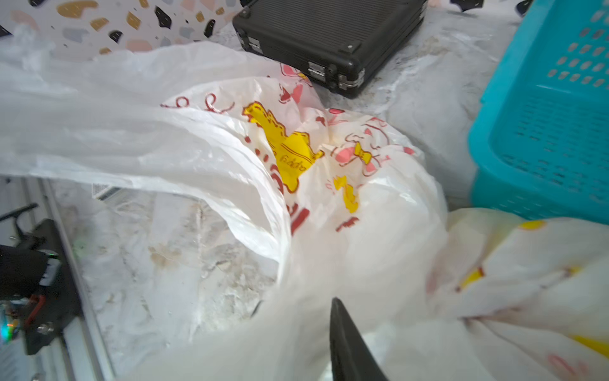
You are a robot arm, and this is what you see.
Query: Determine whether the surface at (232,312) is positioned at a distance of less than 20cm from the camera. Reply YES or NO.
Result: NO
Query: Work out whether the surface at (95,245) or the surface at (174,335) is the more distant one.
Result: the surface at (95,245)
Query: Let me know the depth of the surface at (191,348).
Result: 23.8cm
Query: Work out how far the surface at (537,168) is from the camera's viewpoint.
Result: 23.5cm
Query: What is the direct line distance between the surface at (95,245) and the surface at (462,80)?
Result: 60.6cm
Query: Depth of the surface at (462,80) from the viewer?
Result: 31.2cm
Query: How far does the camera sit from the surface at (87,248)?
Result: 33.5cm
